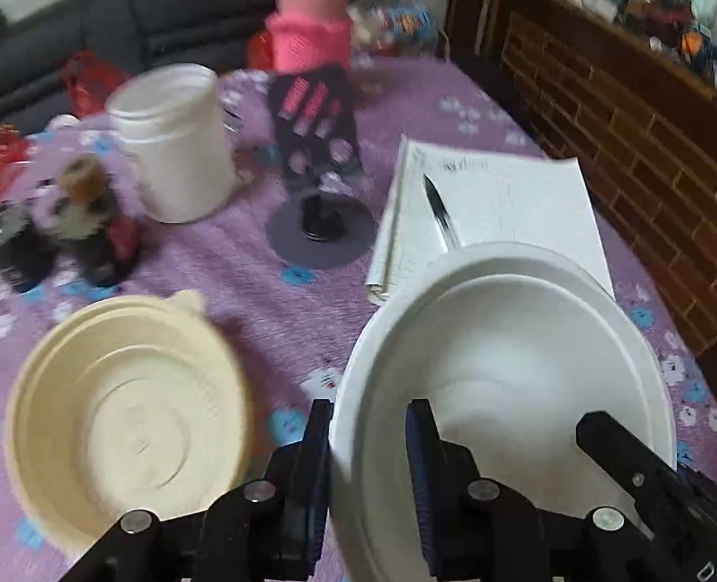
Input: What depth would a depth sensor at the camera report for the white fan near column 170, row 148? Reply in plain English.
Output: I can't tell, because I don't see any white fan.
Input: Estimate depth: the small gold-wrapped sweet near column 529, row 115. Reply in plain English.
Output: I can't find the small gold-wrapped sweet in this picture.
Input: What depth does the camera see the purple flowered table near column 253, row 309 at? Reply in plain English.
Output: The camera is 264 millimetres from the purple flowered table near column 253, row 309.
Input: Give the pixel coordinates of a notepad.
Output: column 506, row 202
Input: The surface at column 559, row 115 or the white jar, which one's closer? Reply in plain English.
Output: Pretty sure it's the white jar.
